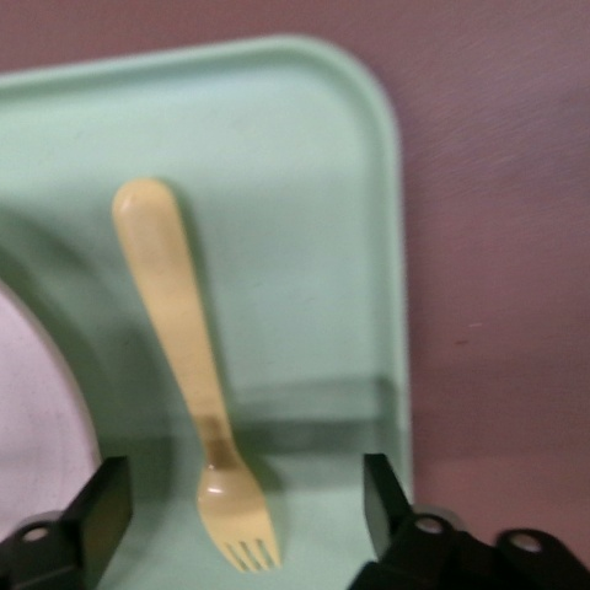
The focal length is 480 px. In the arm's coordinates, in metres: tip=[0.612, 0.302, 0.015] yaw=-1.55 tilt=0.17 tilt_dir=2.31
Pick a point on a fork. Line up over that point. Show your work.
Fork: at (181, 332)
Spot straight below the gripper: (252, 453)
Offset right in the picture ≈ -0.022 m
Offset up in the picture ≈ 0.047 m
Picture right, in the arm's axes = (cos(yaw), sin(yaw)) = (cos(-1.55), sin(-1.55)) = (0.021, -1.000)
Picture up, in the arm's axes = (-sin(yaw), cos(yaw)) = (1.000, 0.021)
Move = offset right × picture right + offset up × picture up = -0.022 × (0.021, -1.000) + 0.047 × (1.000, 0.021) = (0.047, 0.023) m
New position = tip + move = (0.612, 0.302) + (0.047, 0.023) = (0.659, 0.325) m
Length of the move = √(0.047² + 0.023²) = 0.052 m
Lined up to begin with (within 0.02 m)? 0.052 ≥ 0.02, so no
